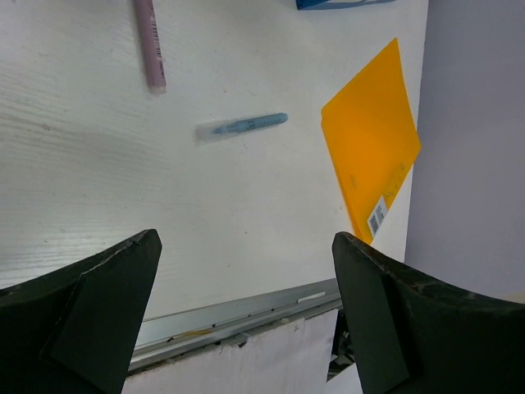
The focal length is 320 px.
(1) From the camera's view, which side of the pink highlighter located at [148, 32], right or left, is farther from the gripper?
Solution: left
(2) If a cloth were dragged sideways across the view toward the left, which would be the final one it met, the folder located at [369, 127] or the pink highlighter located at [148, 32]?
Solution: the pink highlighter
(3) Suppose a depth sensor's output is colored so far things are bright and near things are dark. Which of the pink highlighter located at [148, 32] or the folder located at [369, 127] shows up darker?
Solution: the pink highlighter
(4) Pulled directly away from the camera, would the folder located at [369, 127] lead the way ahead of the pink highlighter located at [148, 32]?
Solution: yes
